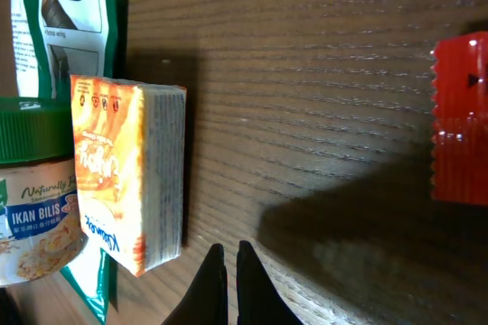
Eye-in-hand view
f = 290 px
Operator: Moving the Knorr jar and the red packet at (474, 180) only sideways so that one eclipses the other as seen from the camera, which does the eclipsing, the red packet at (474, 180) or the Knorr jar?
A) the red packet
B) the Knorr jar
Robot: A
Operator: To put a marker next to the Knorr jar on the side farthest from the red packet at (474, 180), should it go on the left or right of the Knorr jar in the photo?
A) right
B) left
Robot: B
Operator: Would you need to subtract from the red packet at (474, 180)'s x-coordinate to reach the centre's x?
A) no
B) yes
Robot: B
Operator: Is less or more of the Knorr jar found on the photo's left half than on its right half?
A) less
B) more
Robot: B
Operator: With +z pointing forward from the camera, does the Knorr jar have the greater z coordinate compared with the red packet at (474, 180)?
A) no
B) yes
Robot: B
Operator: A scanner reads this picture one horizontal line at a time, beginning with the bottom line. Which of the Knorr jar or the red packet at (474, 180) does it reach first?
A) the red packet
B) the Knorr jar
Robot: B
